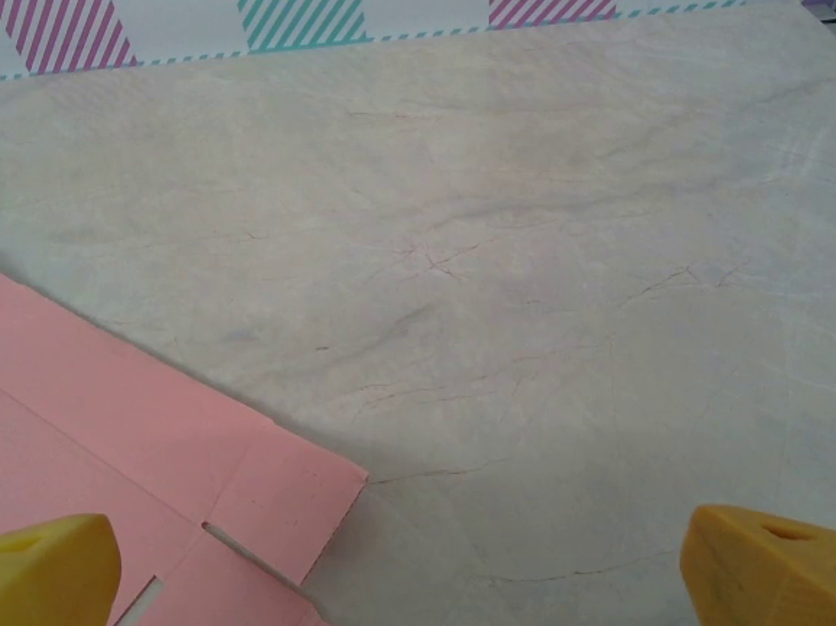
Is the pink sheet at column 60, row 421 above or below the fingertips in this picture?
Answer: Above.
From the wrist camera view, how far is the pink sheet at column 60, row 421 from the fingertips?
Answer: 6.4in.
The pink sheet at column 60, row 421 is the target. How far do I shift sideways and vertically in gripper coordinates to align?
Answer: 4.8in to the left and 1.9in down.
